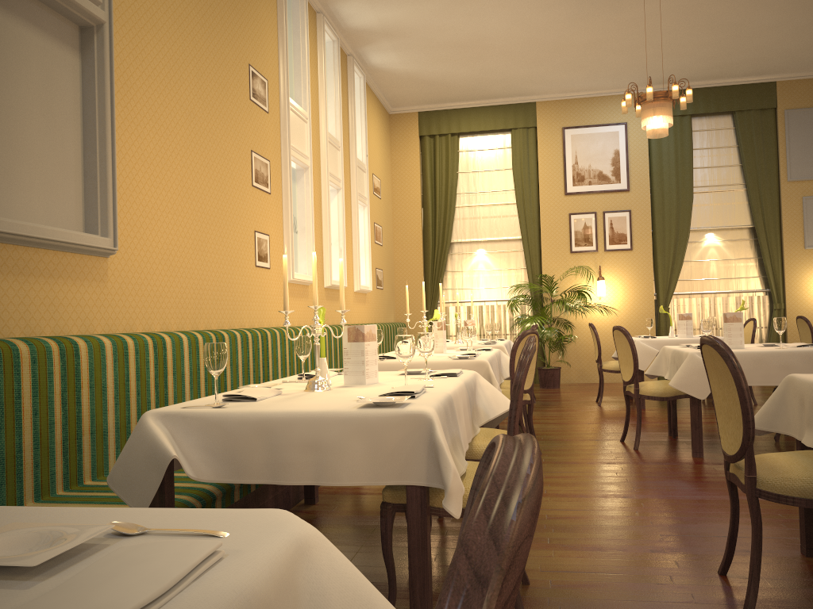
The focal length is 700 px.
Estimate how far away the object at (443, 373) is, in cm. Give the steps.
Endpoints: (429, 374), (462, 372)
Real size: about 17.3 cm
Size in pixels = sqrt((462 - 429)^2 + (374 - 372)^2) = 33 px
Distance = focal length * real size / size in pixels = 700 * 17.3 / 33 = 367.0 cm
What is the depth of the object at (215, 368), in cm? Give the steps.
Endpoints: (216, 342), (216, 407)
Real size: about 24.2 cm
Size in pixels = 407 - 342 = 65 px
Distance = focal length * real size / size in pixels = 700 * 24.2 / 65 = 260.6 cm
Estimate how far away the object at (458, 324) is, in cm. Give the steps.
Endpoints: (458, 312), (458, 340)
Real size: about 34.7 cm
Size in pixels = 340 - 312 = 28 px
Distance = focal length * real size / size in pixels = 700 * 34.7 / 28 = 867.5 cm
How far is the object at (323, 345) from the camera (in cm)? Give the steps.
Endpoints: (322, 305), (327, 383)
Real size: about 36.7 cm
Size in pixels = sqrt((327 - 322)^2 + (383 - 305)^2) = 78 px
Distance = focal length * real size / size in pixels = 700 * 36.7 / 78 = 329.4 cm
